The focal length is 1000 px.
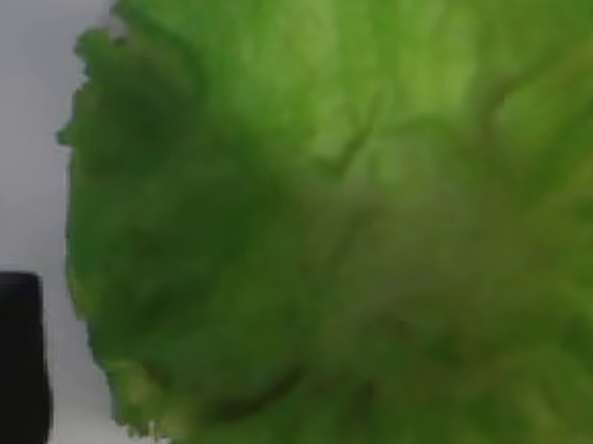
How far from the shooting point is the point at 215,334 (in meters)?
0.172

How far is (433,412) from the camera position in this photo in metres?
0.162

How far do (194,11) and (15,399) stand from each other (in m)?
0.074

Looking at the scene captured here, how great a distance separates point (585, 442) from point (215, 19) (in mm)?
88

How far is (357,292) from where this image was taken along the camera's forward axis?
0.538ft

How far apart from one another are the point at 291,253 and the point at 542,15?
5.6cm

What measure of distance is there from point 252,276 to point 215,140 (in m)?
0.023

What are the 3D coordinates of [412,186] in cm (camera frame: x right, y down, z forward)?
(1.8, -0.6, 15.9)

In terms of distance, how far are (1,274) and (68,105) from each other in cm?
7.3

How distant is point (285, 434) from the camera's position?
0.559ft

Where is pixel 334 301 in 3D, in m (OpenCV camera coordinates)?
(0.006, 0.013, 0.165)

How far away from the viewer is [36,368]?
0.403 ft

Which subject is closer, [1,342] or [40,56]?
[1,342]

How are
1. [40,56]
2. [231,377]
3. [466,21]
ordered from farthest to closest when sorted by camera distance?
1. [40,56]
2. [231,377]
3. [466,21]

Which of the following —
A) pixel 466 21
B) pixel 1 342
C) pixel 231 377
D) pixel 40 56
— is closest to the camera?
pixel 1 342

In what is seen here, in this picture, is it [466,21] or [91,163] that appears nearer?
[466,21]

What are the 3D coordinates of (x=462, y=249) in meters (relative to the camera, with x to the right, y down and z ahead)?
(0.026, 0.004, 0.157)

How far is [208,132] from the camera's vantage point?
0.167m

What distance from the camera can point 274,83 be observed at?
0.533 ft

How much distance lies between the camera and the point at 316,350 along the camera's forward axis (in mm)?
168

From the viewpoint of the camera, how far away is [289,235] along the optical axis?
16.6cm

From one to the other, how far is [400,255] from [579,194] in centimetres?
3.0
